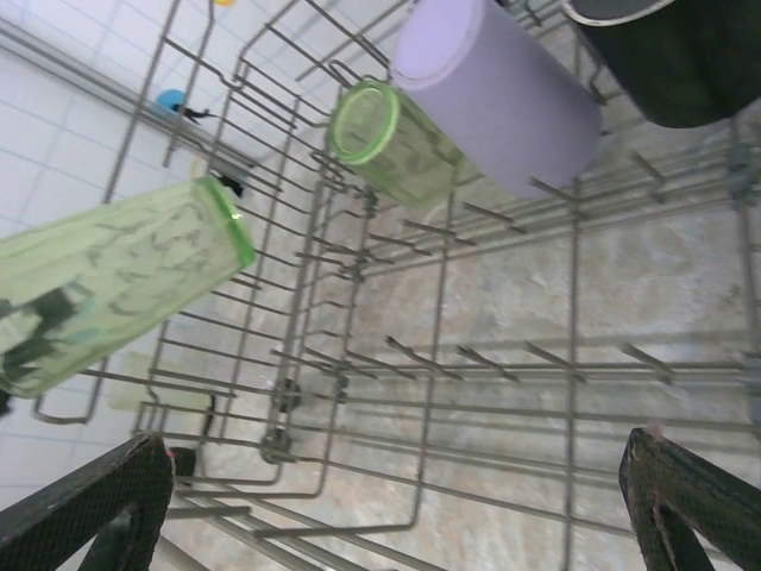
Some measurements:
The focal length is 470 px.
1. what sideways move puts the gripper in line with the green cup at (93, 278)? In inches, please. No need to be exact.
7 in left
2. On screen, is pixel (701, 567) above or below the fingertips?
Below
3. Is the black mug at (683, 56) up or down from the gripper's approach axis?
Up
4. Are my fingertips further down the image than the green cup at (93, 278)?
Yes
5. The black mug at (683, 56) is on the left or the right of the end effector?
Right
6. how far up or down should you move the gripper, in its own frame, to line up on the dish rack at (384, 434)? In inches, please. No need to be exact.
9 in down
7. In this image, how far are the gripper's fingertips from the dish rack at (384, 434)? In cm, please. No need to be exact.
About 33 cm
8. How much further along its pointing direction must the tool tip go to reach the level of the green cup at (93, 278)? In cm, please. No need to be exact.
About 16 cm
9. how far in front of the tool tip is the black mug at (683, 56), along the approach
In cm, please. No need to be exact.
About 17 cm
